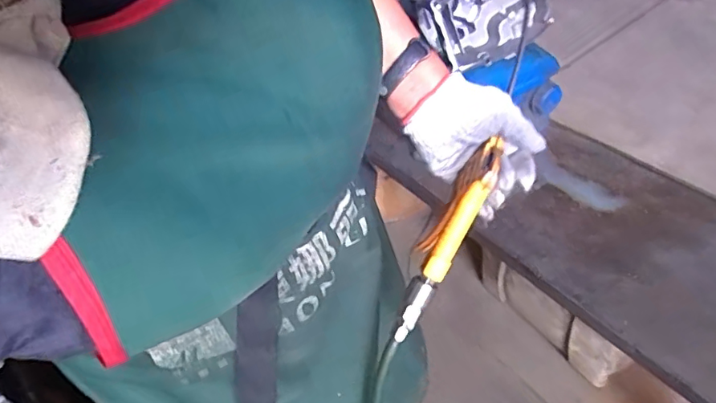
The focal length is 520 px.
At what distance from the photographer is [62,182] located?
5.25 inches

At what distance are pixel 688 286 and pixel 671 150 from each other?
40.4cm

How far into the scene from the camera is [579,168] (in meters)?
1.22

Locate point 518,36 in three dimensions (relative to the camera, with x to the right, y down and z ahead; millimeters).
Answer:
(338, -349, 1104)

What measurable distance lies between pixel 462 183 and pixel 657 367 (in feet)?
1.85

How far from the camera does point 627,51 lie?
1584 millimetres

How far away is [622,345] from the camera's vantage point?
864 millimetres

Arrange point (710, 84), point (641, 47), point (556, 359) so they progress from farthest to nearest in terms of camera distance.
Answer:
1. point (641, 47)
2. point (710, 84)
3. point (556, 359)

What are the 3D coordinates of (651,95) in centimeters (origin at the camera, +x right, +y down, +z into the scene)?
(77.5, -28.1, 138.0)

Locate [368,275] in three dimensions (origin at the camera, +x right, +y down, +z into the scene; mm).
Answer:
(10, 75, 527)

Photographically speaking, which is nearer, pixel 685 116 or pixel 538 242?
pixel 538 242

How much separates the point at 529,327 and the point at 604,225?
40.3 centimetres

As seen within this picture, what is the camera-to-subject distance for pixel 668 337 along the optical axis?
841 mm

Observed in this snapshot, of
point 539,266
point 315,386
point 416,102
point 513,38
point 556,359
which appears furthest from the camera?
point 556,359

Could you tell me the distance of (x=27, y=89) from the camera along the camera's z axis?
0.400 ft

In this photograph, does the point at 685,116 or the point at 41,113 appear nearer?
the point at 41,113

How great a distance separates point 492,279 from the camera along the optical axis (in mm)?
1340

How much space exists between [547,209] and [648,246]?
0.20 meters

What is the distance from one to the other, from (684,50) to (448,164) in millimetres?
1399

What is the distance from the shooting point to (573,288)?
94.7 cm

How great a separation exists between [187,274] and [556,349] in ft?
4.04

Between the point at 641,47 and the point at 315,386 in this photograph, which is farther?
the point at 641,47

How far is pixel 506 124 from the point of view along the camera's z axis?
49.0 centimetres
